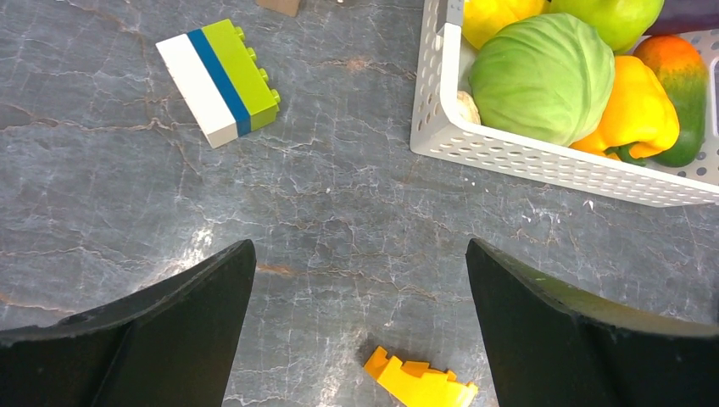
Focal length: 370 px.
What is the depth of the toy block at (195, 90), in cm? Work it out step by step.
Real span ≈ 2.0 cm
Edge pixels: (183, 98), (212, 81)
Apparent span = √((212 - 183)² + (98 - 81)²) = 34 px
Depth = focal length × real span / apparent span = 370 × 2.0 / 34 = 21.8 cm
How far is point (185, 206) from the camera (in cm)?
23.9
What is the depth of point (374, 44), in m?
0.295
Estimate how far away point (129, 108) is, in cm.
23.8
